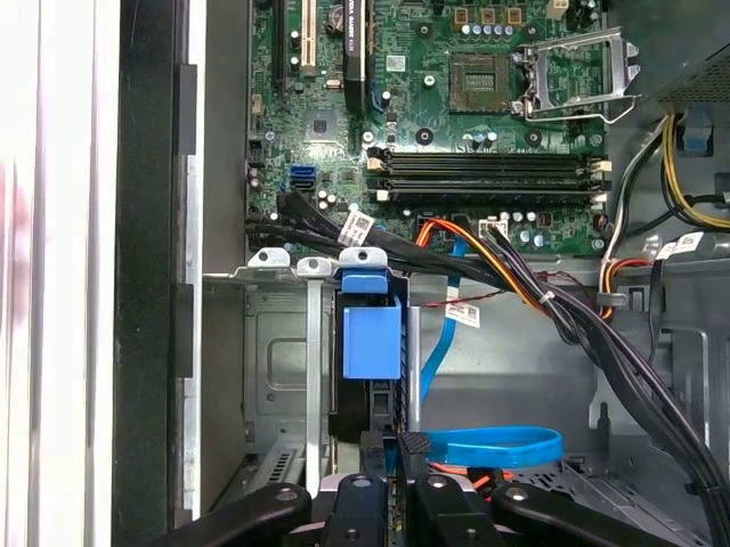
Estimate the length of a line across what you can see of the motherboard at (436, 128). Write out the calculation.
Real size: about 24.5 cm
Endpoints: (249, 128), (603, 128)
Size in pixels = 603 - 249 = 354 px
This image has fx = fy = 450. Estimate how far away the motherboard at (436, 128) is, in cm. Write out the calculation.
Distance = focal length * real size / size in pixels = 450 * 24.5 / 354 = 31.1 cm
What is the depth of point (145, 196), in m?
0.149
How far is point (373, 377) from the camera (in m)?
0.165
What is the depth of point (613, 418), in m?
0.264
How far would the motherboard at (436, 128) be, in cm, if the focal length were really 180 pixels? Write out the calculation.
Distance = focal length * real size / size in pixels = 180 * 24.5 / 354 = 12.5 cm
